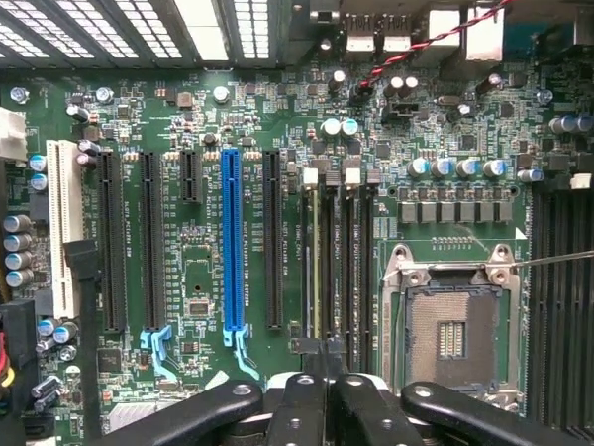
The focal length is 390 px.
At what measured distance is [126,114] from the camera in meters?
0.20

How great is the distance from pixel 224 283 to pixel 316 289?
4.8 cm

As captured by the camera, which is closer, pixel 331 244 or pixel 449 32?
pixel 449 32

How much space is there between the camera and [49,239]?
0.20 meters

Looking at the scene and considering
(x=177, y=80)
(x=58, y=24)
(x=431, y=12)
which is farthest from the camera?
(x=177, y=80)

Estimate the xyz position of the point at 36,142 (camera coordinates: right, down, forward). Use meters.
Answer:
(-0.133, -0.041, 0.196)

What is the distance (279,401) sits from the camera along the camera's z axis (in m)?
0.10

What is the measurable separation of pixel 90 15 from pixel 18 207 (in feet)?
0.36

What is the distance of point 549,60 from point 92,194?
9.80 inches

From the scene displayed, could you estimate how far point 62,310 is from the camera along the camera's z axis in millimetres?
186

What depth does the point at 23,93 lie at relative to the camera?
19.3cm

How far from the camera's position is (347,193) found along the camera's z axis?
0.20 m

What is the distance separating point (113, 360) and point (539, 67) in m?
0.28

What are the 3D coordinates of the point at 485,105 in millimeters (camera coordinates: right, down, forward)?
(100, -63, 209)

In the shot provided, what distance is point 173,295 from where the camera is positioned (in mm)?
203

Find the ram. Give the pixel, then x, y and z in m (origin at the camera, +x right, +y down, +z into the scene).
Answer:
(314, 258), at (0.009, 0.018, 0.204)

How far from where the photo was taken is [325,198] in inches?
7.92

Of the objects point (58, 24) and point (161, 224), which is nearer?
point (58, 24)

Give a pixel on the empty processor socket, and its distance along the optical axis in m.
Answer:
(451, 331), 0.211 m
